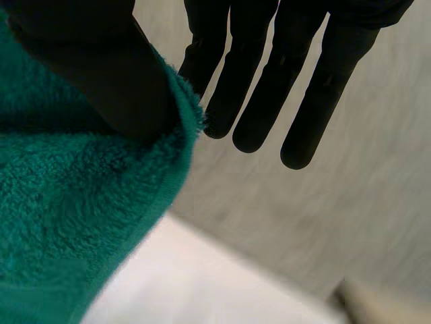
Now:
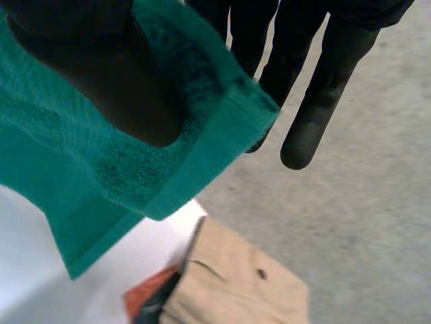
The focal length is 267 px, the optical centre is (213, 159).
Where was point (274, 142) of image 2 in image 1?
[329, 174]
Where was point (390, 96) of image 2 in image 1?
[425, 89]
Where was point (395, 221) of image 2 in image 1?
out of view
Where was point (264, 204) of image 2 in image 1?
[346, 244]
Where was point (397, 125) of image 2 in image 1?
out of view
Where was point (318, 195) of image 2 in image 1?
[399, 212]
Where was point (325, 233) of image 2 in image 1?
[428, 252]
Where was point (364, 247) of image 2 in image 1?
out of view
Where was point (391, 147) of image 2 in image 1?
out of view
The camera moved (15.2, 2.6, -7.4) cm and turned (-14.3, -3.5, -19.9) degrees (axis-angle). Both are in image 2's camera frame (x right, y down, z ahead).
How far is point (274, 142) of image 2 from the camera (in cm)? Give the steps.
Match in image 1: (329, 174)
Lens distortion: small
Without the rotation = (329, 174) rotated by (14.3, 3.5, 19.9) degrees = (348, 151)
Disparity in x = 348 − 274 = 74 px
Pixels from centre = 348 − 213 = 135 px
Depth = (focal length × move right − pixels from centre × move ahead) / disparity = (267 × 15.2 − 135 × (-7.4)) / 74 = (4058.4 − (-999)) / 74 = 5057.4 / 74 = 68.3 cm
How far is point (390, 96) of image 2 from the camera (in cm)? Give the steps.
Match in image 1: (425, 89)
Lens distortion: small
Without the rotation = (425, 89) rotated by (14.3, 3.5, 19.9) degrees = (494, 100)
Disparity in x = 494 − 390 = 104 px
Pixels from centre = 494 − 213 = 281 px
Depth = (focal length × move right − pixels from centre × move ahead) / disparity = (267 × 15.2 − 281 × (-7.4)) / 104 = (4058.4 − (-2079.4)) / 104 = 6137.8 / 104 = 59.0 cm
